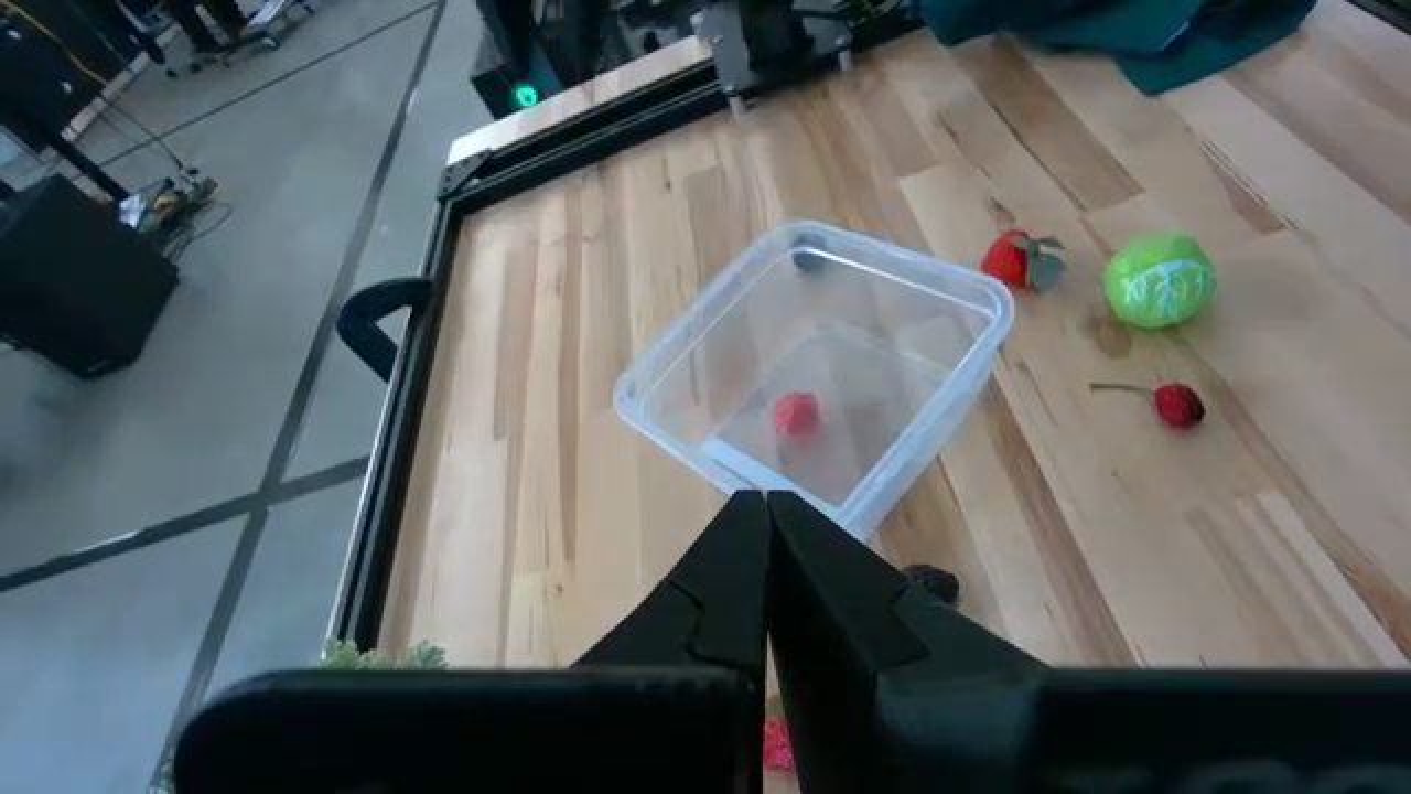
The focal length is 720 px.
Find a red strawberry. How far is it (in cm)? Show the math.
Location: (1017, 261)
Edges: (986, 251), (1064, 268)
Span in pixels = sqrt((1064 - 986)^2 + (268 - 251)^2) = 80 px
Real span ≈ 4.5 cm
Distance = focal length * real span / span in pixels = 720 * 4.5 / 80 = 40.5 cm
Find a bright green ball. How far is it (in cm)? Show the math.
Location: (1158, 279)
Edges: (1145, 237), (1173, 323)
Span in pixels = sqrt((1173 - 1145)^2 + (323 - 237)^2) = 90 px
Real span ≈ 4.7 cm
Distance = focal length * real span / span in pixels = 720 * 4.7 / 90 = 37.6 cm
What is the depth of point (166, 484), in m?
2.243
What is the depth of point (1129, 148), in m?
0.469
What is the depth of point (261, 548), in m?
1.906
